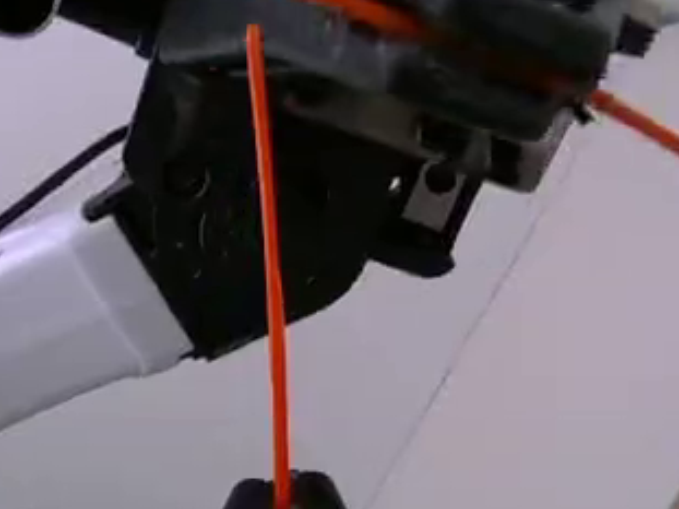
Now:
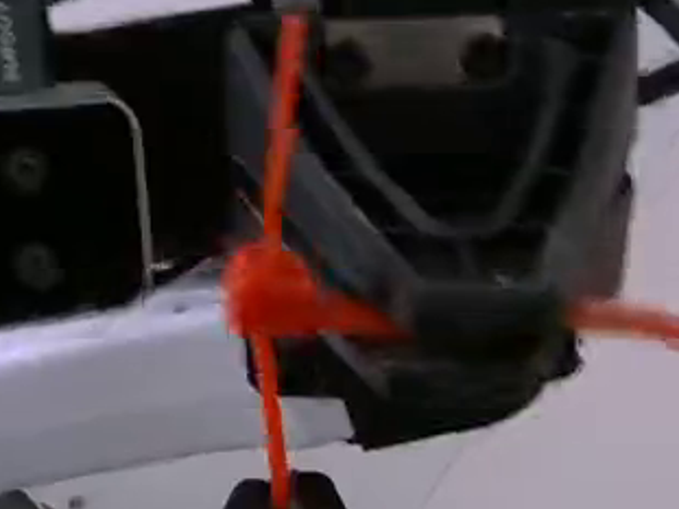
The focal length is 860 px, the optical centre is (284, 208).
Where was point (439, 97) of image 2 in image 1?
moved
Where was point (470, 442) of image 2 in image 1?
[420, 427]
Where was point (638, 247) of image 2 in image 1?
[571, 224]
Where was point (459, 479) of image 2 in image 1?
[411, 464]
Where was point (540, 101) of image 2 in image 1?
moved
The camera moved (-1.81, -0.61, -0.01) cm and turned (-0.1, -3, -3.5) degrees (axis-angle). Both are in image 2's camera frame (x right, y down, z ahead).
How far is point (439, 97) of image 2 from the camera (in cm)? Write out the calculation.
Match in image 1: it moved, so can't triangulate
Depth ≈ 13.4 cm
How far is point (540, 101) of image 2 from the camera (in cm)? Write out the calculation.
Match in image 1: it moved, so can't triangulate
Depth ≈ 12.8 cm
